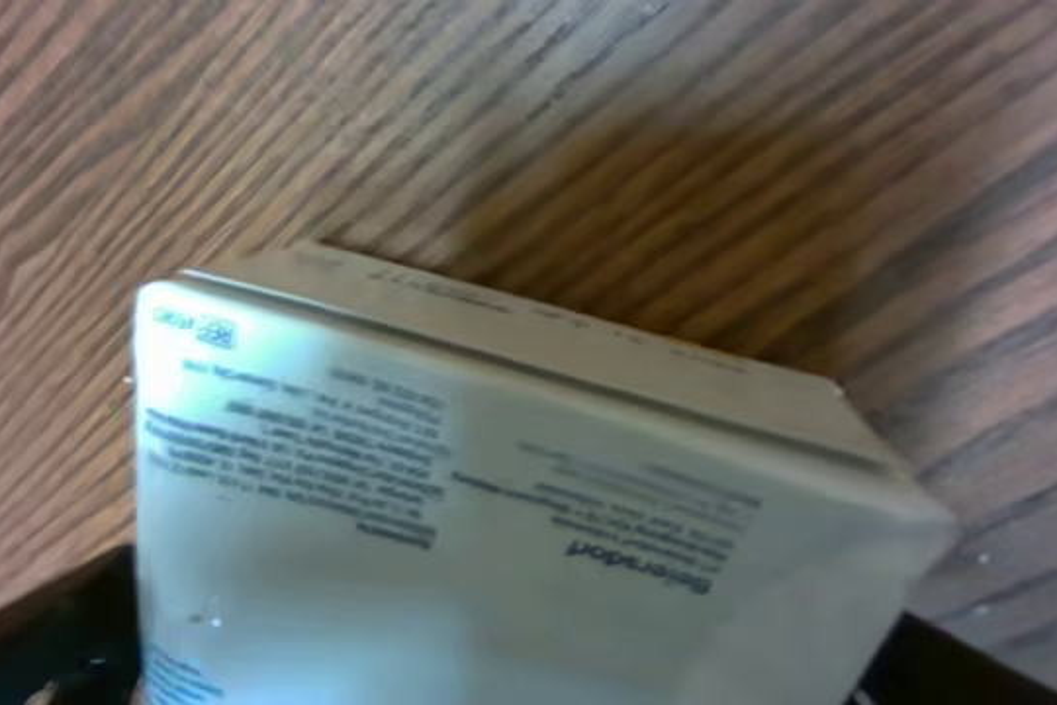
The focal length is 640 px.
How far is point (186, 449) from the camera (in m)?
0.066
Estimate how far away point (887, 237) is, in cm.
7.9
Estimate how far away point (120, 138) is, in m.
0.106
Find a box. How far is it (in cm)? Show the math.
Location: (496, 500)
Edge pixels: (137, 473), (908, 476)
Span in pixels = sqrt((908 - 137)**2 + (476 - 473)**2) = 771 px
True span ~ 7.7 cm
Distance = focal length * true span / span in pixels = 640 * 7.7 / 771 = 6.4 cm
